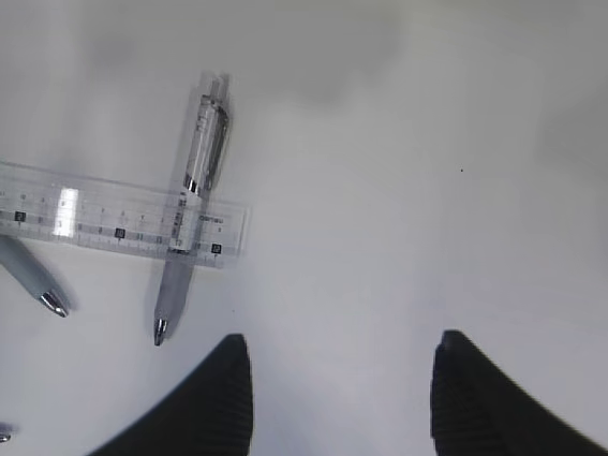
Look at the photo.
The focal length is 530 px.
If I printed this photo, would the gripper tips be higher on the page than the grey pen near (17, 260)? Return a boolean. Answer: false
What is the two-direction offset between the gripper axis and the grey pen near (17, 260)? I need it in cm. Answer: left 17 cm / down 5 cm
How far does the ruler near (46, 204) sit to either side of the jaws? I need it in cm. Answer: left 15 cm
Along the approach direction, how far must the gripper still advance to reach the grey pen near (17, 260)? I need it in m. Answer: 0.15 m
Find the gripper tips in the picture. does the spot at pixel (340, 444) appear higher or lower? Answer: lower
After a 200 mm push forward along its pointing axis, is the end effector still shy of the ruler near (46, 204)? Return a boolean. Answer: false
